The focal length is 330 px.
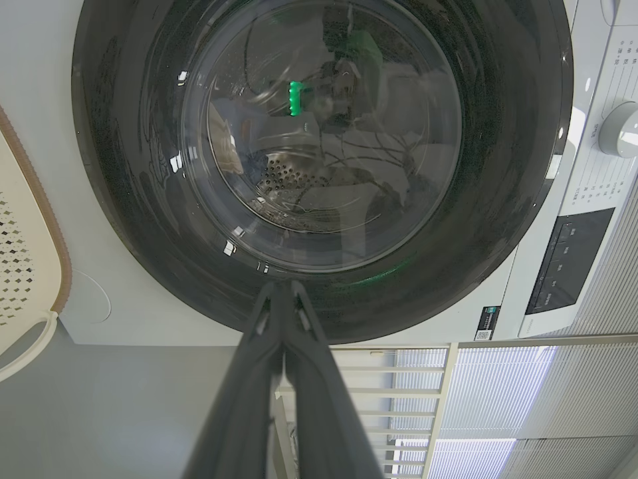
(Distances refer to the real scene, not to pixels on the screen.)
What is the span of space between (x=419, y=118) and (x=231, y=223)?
0.242 meters

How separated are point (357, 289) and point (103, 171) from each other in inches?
12.06

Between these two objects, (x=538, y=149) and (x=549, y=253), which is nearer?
(x=538, y=149)

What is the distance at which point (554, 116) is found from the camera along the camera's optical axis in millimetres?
274

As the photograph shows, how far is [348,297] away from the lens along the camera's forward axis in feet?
1.288

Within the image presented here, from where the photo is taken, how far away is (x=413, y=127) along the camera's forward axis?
34.3cm

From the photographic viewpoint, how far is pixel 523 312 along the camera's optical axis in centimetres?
44.3

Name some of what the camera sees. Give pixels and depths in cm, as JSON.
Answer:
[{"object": "dark panel", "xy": [565, 259], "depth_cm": 40.5}, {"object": "control dial", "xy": [628, 130], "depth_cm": 31.2}]

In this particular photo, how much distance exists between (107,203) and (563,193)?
19.27 inches

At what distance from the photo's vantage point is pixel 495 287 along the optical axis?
1.389 ft

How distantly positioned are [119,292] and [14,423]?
241 mm

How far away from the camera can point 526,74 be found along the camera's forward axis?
0.271 metres

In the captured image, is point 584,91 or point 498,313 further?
point 498,313

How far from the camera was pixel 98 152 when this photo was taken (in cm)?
30.0

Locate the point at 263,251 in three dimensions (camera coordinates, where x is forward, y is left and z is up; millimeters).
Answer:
(398, 69, -16)

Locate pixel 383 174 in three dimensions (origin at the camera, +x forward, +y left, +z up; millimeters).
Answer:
(365, -70, 72)

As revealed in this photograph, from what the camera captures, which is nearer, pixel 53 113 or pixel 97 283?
pixel 53 113

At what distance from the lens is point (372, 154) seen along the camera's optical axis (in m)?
0.355
